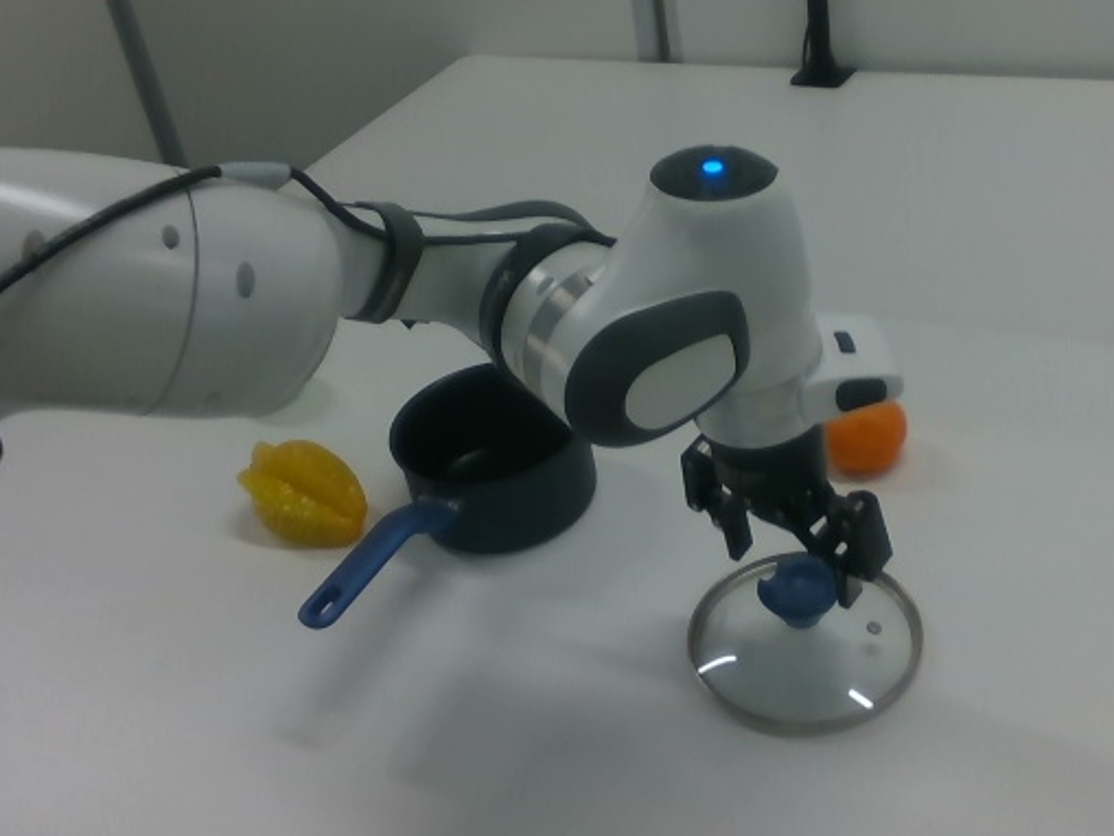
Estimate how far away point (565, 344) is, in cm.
69.9
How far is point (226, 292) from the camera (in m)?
0.543
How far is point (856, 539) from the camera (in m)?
0.842
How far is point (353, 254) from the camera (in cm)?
69.2
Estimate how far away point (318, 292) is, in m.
0.577
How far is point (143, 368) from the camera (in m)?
0.540
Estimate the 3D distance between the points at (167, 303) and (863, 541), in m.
0.478
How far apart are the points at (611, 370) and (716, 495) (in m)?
0.278
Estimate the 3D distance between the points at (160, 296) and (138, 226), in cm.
2.9
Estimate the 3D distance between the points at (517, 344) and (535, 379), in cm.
2.3
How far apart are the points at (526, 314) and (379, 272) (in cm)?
8.2
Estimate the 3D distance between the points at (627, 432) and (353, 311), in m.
0.163
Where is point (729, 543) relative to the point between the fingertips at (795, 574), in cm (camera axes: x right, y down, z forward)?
-4.6, -2.1, 0.8
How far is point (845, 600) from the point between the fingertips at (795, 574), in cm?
5.1
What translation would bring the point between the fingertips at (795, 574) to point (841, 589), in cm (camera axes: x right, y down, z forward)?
2.5, 0.2, -4.7
